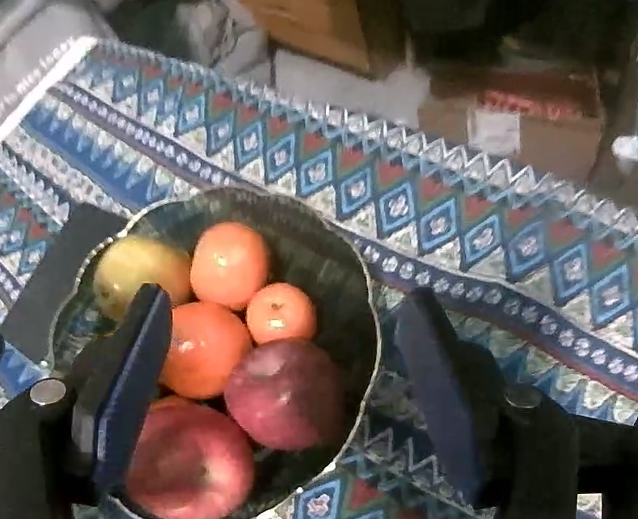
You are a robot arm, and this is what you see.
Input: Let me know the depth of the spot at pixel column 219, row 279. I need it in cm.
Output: 33 cm, roughly.
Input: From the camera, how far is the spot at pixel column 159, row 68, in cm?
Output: It's about 48 cm away.
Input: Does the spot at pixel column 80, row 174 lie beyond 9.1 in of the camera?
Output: Yes.
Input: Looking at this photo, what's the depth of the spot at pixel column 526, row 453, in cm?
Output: I'd estimate 7 cm.
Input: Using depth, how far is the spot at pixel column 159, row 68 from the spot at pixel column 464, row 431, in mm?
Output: That's roughly 494 mm.
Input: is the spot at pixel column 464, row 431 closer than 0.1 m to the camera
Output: Yes.
